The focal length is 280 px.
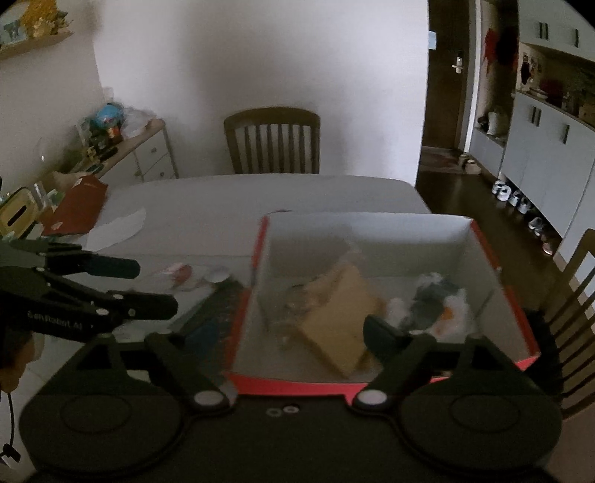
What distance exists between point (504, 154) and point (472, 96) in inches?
29.11

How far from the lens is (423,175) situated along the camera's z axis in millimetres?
2198

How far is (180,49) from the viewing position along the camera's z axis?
3.042ft

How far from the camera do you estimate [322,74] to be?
1.016 m

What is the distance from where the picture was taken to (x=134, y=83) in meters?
1.019

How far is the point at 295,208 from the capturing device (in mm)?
538

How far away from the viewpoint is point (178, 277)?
0.397 m

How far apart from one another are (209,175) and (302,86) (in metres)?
0.664

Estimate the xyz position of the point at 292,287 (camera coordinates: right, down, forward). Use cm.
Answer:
(0.0, 4.6, 38.4)

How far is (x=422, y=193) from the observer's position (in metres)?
1.986

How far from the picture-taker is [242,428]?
46 millimetres

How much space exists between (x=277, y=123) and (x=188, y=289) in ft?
3.239

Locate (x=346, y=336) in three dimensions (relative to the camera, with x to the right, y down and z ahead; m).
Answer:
(0.053, 0.080, 0.261)

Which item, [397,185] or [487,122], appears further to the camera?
[487,122]

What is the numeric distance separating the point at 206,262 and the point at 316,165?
0.901 meters

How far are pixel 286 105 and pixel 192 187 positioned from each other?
0.733 m

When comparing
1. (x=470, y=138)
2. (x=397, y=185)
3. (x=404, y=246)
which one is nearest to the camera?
(x=404, y=246)

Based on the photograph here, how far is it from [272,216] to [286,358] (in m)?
0.170

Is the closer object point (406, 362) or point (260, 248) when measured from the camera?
point (406, 362)

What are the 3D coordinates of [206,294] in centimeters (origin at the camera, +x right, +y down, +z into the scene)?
(-12.5, 5.9, 38.9)

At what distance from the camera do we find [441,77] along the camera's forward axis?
206.3cm

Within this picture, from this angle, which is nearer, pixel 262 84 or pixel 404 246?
pixel 404 246

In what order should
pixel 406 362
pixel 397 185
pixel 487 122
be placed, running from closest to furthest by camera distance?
1. pixel 406 362
2. pixel 397 185
3. pixel 487 122
